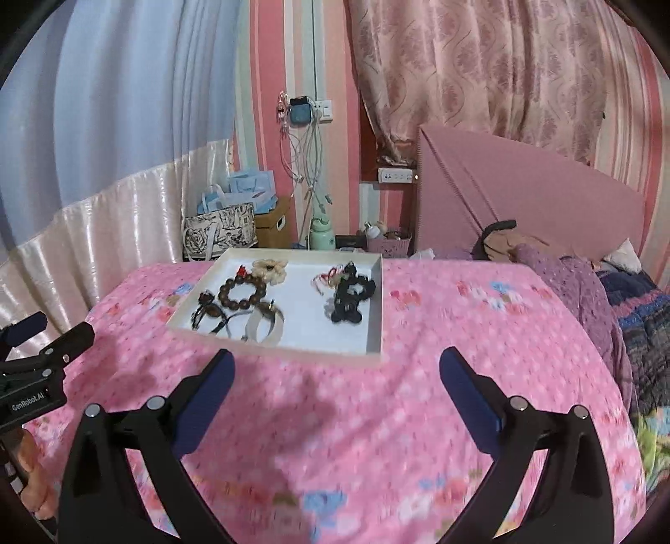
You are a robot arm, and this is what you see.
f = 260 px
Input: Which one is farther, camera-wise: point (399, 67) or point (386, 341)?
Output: point (399, 67)
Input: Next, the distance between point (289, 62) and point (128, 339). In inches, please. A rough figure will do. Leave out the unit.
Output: 43
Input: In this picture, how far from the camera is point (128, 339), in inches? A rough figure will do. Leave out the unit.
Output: 13
